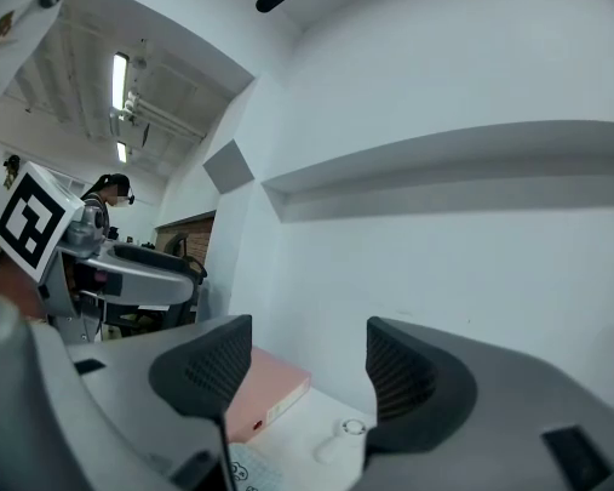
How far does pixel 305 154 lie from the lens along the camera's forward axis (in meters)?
0.624

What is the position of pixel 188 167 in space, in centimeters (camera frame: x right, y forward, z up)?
(-196.2, 253.3, 123.4)

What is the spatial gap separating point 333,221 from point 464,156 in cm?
49.0

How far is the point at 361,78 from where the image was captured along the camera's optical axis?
1.704 ft

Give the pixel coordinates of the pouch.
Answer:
(247, 479)

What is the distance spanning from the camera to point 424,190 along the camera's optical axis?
0.495m

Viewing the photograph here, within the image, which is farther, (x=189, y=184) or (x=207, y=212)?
(x=189, y=184)

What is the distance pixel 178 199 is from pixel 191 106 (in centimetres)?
145.8

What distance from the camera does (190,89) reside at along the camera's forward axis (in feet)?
5.684

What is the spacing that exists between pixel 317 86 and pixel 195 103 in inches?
99.95

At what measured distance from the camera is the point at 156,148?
303.8cm

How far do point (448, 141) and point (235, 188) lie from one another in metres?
0.932

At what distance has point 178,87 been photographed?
1.679m

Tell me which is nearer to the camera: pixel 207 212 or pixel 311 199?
pixel 311 199

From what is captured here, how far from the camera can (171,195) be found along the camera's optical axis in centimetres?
300.1

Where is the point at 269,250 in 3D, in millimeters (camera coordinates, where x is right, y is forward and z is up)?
(-176, 848, -24)

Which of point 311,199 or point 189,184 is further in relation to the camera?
point 189,184

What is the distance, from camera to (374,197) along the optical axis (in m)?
0.604
